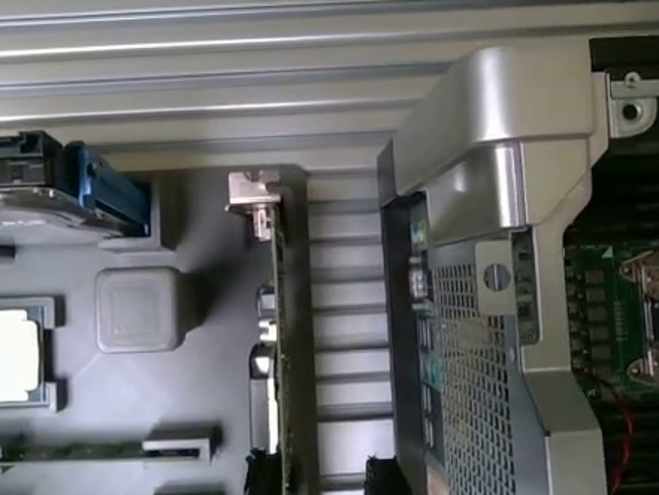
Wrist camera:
what's the real distance the surface at (154,223) to the surface at (637,371)
(in centimeters) Digits only.

27.5

what's the real distance the surface at (93,367) to the surface at (562,486)
(in centimeters) Digits only.

25.1

what's the real distance the surface at (224,483) to the surface at (265,229)
(in centimeters) Digits only.

15.7

How far is the surface at (637,371) from me, looking through this camera? (in centimeters) Digits only.

33.8

Compare the depth of the surface at (562,486) and the surface at (224,483). Which is farther?

surface at (224,483)

